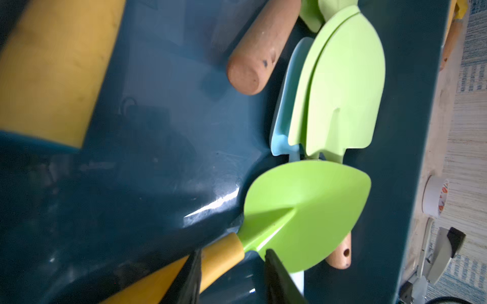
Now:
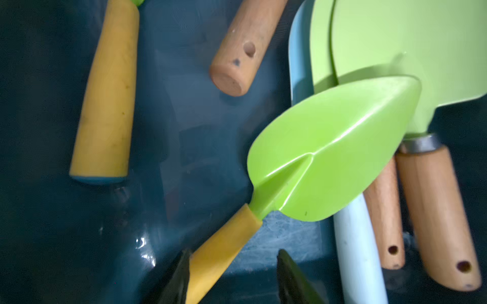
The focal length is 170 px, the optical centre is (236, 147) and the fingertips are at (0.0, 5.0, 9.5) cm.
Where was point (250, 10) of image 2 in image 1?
[276, 23]
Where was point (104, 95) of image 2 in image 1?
[80, 18]
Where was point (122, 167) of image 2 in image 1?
[81, 135]
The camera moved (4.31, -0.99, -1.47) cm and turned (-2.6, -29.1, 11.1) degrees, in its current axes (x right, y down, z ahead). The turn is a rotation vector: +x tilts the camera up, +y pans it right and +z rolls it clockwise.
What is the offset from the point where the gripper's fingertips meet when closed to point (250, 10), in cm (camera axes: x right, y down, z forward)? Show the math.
Match in image 1: (276, 23)
Lens distortion: small
Corrected for the turn = (276, 23) rotated by (2.6, 29.1, -11.1) degrees = (356, -42)
Disparity in x = 356 − 250 = 106 px
Pixels from centre = 356 − 236 = 120 px
Depth = (focal length × move right − pixels from centre × move ahead) ÷ disparity = (170 × 4.31 − 120 × (-1.47)) ÷ 106 = (732.7 − (-176.4)) ÷ 106 = 909.1 ÷ 106 = 8.6 cm
Right of the camera ≈ 0.7 cm
Down from the camera ≈ -6.5 cm
From the fingertips = (right, down, depth) − fingertips = (0.7, -6.5, 8.6) − (0.0, 5.0, 9.5) = (0.7, -11.5, -0.9) cm
Between the fingers? no
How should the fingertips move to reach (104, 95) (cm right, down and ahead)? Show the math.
Match in image 1: (80, 18)
Lens distortion: small
Corrected for the turn = (80, 18) rotated by (2.6, 29.1, -11.1) degrees = (178, 60)
Disparity in x = 178 − 104 = 74 px
Pixels from centre = 178 − 236 = -58 px
Depth = (focal length × move right − pixels from centre × move ahead) ÷ disparity = (170 × 4.31 − (-58) × (-1.47)) ÷ 74 = (732.7 − 85.26) ÷ 74 = 647.44 ÷ 74 = 8.7 cm
Right of the camera ≈ -6.7 cm
Down from the camera ≈ -2.5 cm
From the fingertips = (right, down, depth) − fingertips = (-6.7, -2.5, 8.7) − (0.0, 5.0, 9.5) = (-6.7, -7.5, -0.8) cm
Between the fingers? no
